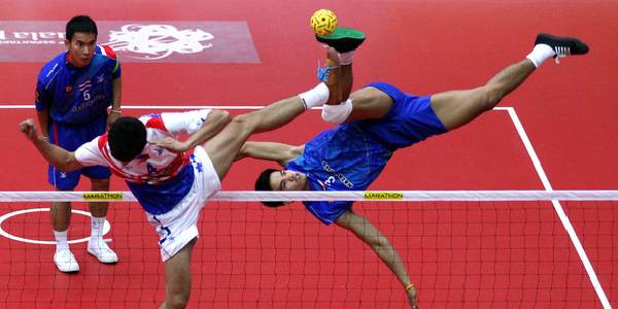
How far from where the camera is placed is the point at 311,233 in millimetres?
22828

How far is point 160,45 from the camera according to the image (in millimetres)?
32125

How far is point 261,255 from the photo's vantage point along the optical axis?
2191 centimetres

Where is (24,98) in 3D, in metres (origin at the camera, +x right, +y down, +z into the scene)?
(-3.66, -0.72, 28.42)

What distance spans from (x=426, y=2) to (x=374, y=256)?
50.3 feet

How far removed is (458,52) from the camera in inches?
1300

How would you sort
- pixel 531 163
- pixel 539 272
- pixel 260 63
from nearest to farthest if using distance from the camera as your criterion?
pixel 539 272, pixel 531 163, pixel 260 63

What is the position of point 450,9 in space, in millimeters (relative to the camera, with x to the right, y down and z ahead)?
(2340, -2391, 36531)

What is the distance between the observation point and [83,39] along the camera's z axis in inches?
763

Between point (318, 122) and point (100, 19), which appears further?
point (100, 19)

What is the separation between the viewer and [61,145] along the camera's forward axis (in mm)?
20297

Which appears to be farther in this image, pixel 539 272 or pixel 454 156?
pixel 454 156

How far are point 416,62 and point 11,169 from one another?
878 cm

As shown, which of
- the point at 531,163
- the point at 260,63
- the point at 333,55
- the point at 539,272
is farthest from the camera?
the point at 260,63

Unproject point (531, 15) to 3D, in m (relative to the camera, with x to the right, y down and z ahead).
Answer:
(3.62, -2.25, 35.87)

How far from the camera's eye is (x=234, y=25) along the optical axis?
34.1 m

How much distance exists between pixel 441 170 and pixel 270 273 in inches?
198

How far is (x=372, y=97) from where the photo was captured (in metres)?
18.6

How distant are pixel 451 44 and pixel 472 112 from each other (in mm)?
14235

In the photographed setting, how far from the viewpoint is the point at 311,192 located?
17375mm

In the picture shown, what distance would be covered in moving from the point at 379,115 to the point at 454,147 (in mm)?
8183

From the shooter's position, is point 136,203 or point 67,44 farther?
point 136,203

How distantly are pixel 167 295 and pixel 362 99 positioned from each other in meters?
2.64
